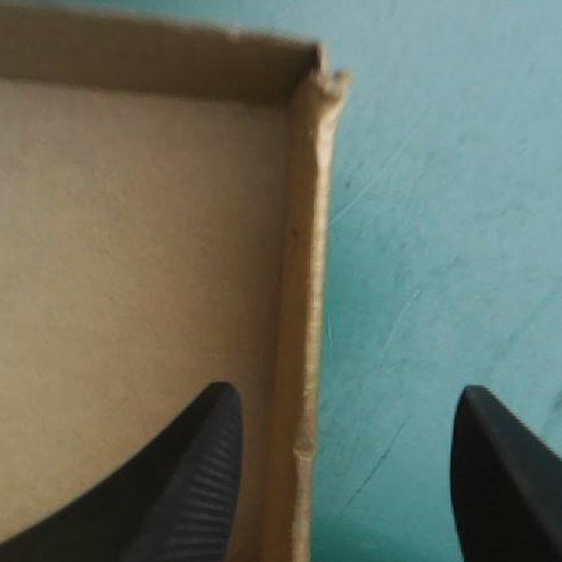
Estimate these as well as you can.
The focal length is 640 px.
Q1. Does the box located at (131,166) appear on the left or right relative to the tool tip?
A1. left

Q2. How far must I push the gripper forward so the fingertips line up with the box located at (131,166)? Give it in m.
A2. 0.113 m

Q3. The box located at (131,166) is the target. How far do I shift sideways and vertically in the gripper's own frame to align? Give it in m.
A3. 0.073 m left; 0.027 m up

